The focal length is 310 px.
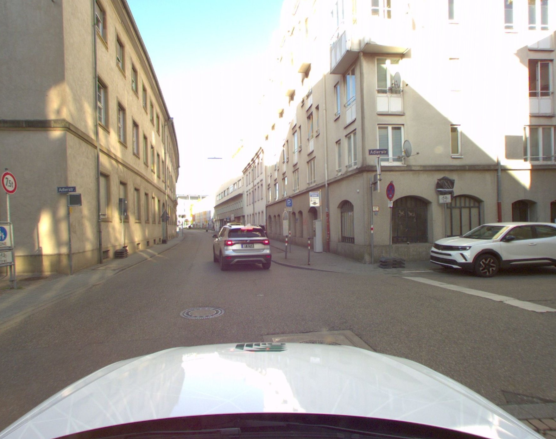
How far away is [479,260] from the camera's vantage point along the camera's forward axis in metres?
9.18

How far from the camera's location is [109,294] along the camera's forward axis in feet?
22.4

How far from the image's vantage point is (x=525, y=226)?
32.2 feet

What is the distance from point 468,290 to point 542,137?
10.4 meters

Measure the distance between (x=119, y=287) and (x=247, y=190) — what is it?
38666mm

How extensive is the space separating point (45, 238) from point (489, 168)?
16838mm

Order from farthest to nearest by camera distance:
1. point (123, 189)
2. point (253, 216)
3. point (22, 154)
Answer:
1. point (253, 216)
2. point (123, 189)
3. point (22, 154)

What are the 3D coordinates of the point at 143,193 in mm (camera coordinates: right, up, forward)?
(-9509, 1809, 20975)

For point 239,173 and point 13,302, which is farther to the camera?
point 239,173

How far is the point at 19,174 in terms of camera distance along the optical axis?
9854 millimetres

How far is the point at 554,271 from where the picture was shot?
973 cm

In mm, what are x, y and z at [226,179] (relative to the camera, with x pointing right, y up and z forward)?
(-11162, 8236, 64226)

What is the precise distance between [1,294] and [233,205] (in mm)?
49858

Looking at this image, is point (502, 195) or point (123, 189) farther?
point (123, 189)

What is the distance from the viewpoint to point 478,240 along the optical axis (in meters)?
9.35

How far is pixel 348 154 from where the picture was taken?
44.9 ft

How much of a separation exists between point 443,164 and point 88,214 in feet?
46.2

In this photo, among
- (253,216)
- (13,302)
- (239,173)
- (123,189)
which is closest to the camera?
(13,302)

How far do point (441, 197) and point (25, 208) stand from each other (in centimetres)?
1502

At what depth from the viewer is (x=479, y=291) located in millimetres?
6665

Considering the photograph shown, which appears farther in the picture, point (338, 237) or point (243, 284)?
point (338, 237)

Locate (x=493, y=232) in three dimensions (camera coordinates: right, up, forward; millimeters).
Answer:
(7211, -441, 10939)

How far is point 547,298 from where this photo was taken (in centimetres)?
609
